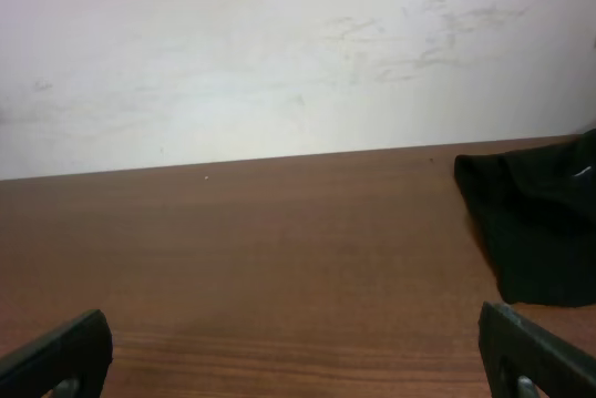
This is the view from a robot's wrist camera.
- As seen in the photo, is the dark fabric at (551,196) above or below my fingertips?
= above
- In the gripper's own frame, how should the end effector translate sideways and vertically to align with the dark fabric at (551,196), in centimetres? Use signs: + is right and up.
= 25.1, -6.6
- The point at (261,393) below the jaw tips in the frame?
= yes
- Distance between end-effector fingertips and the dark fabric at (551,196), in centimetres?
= 34.8
